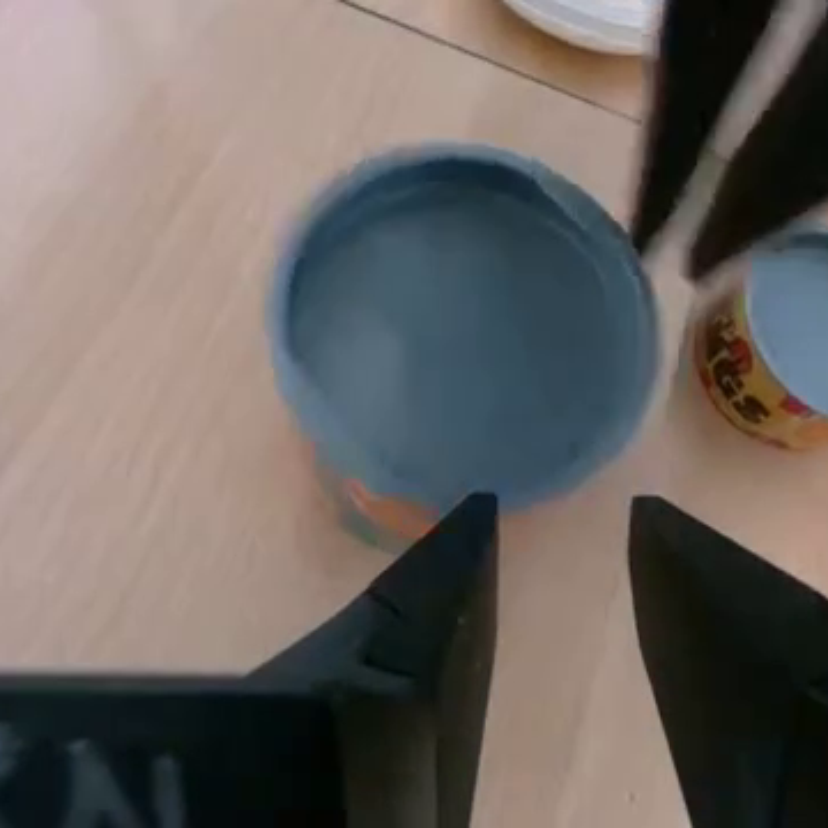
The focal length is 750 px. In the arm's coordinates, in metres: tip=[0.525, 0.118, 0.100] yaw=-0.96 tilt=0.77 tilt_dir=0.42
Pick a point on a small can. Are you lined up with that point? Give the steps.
Small can: at (813, 343)
Spot straight below the gripper: (490, 602)
Gap right in the picture ~ 0.104 m
Gap up in the picture ~ 0.084 m
Picture right, in the arm's axes = (cos(yaw), sin(yaw)) = (cos(-0.96), sin(-0.96)) = (0.574, -0.819)
Picture up, in the arm's axes = (-sin(yaw), cos(yaw)) = (0.819, 0.574)
Move = gap right * picture right + gap up * picture up = 0.104 * (0.574, -0.819) + 0.084 * (0.819, 0.574) = (0.128, -0.037) m
New position = tip + move = (0.525, 0.118) + (0.128, -0.037) = (0.653, 0.081) m
Length of the move = sqrt(0.128**2 + (-0.037)**2) = 0.133 m
Lined up (within 0.02 m)? 0.133 >= 0.02, so no
